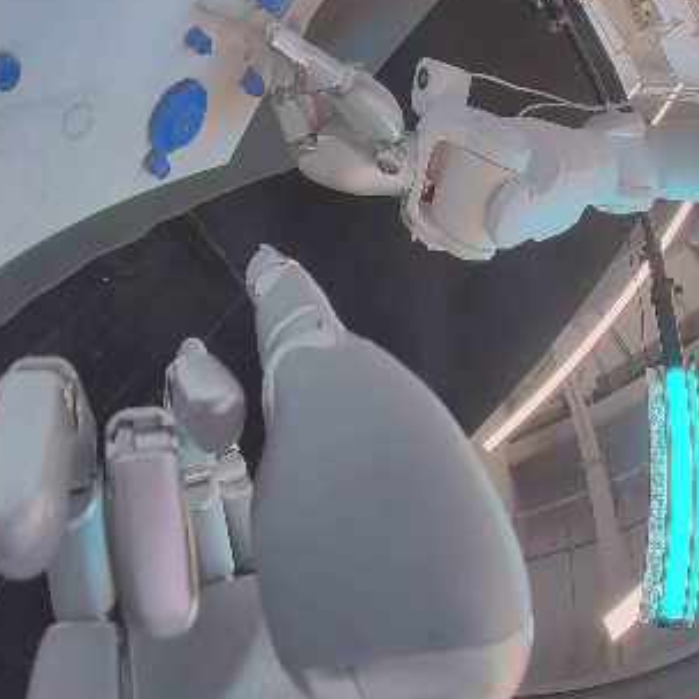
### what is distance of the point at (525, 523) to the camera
It's roughly 106.0 in from the lens.

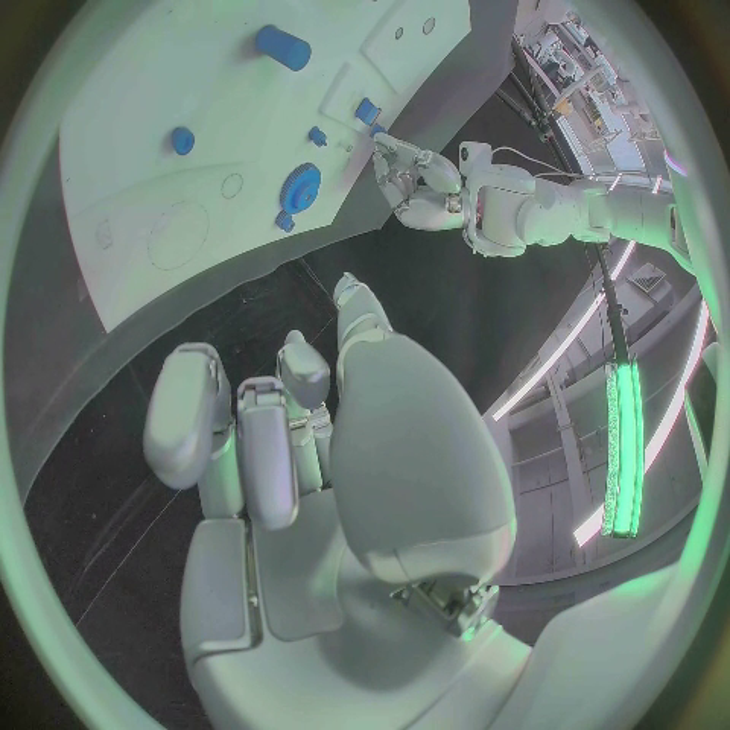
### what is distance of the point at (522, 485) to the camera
It's roughly 86.7 in from the lens.

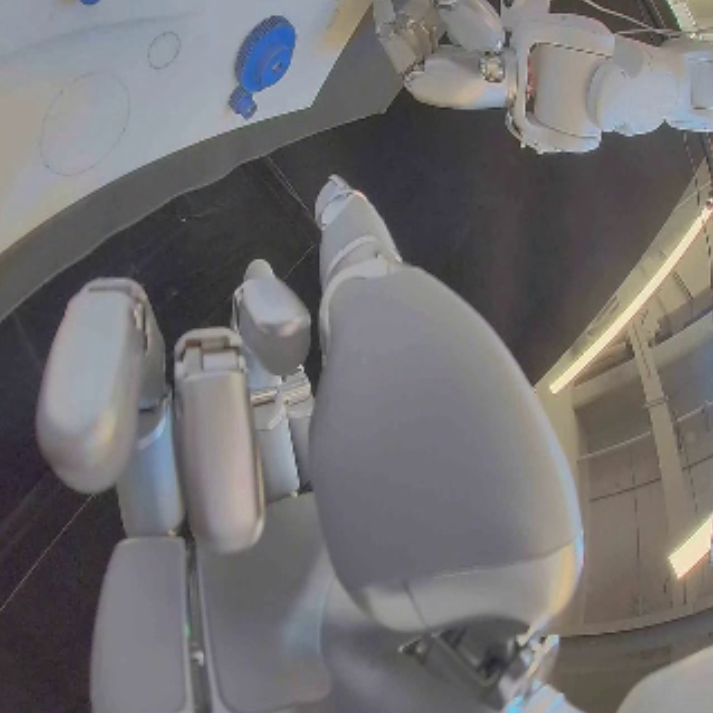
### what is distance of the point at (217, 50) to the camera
It's roughly 6.4 in from the lens.

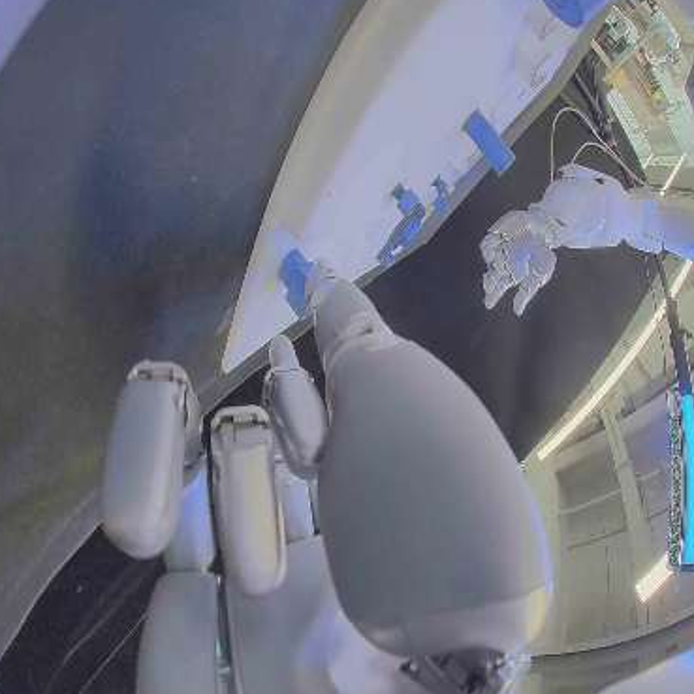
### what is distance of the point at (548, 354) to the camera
It's roughly 39.2 in from the lens.

